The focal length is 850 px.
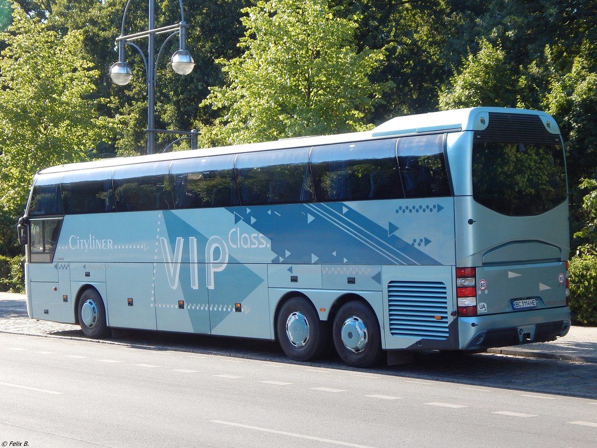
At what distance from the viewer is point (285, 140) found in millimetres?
15258

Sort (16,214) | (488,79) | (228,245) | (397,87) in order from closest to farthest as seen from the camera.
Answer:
(228,245), (488,79), (16,214), (397,87)

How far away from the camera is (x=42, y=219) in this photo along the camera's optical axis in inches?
803

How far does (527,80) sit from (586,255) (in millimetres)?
8940

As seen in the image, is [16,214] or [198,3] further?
[198,3]

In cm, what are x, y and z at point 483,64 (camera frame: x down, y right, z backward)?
(-501, 584, -2677)

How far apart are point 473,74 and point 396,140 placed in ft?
47.3

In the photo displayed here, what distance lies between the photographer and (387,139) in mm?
13336

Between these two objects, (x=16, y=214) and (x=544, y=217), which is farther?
(x=16, y=214)

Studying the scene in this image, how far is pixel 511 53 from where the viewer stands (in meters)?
33.0

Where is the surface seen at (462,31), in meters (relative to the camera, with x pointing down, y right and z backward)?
(-8.43, 7.21, -37.25)

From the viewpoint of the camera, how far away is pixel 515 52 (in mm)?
33094

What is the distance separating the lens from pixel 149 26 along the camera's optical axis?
21422mm

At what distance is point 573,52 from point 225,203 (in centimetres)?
1999

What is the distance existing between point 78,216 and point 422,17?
30210mm

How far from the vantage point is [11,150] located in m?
28.5

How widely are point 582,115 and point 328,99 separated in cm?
645

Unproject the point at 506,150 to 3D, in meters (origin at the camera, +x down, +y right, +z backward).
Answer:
(-1.10, 3.09, -12.64)

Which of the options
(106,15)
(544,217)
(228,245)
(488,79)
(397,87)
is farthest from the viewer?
(106,15)

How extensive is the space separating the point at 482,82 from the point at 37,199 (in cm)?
1394

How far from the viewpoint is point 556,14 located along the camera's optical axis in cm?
3003

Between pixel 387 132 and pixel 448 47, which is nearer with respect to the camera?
pixel 387 132

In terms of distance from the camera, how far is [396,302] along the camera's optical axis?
42.8ft
